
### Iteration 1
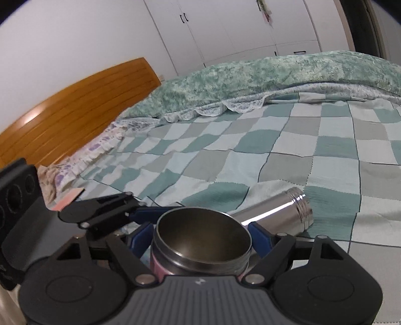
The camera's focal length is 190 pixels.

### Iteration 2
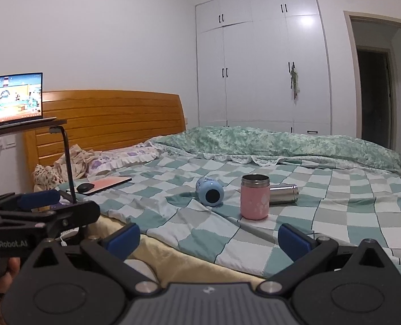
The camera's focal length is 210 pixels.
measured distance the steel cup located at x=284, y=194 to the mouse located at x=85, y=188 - 78.5 centimetres
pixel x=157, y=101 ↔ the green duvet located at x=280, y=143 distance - 143.5 centimetres
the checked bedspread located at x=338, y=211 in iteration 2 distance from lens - 53.2 centimetres
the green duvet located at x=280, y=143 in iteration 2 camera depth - 127.0 centimetres
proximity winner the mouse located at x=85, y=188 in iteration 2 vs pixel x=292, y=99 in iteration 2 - the mouse located at x=85, y=188 in iteration 2
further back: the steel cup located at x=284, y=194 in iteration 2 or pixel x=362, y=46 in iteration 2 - pixel x=362, y=46 in iteration 2
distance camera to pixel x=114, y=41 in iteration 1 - 138.5 centimetres
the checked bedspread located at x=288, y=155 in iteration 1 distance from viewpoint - 36.3 centimetres
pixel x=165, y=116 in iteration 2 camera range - 228.4 centimetres
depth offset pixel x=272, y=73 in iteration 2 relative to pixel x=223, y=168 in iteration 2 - 107.4 centimetres
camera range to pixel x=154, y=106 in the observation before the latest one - 110.9 centimetres
